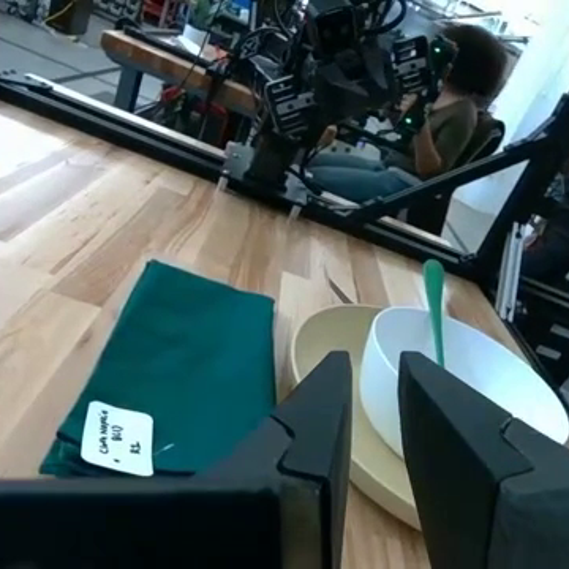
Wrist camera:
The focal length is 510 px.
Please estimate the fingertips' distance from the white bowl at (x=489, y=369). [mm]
356
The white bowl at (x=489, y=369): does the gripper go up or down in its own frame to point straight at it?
down
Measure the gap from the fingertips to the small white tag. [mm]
210
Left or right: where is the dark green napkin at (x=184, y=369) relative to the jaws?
left
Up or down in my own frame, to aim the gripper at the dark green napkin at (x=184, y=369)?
down
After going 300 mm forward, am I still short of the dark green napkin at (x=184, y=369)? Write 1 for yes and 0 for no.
0
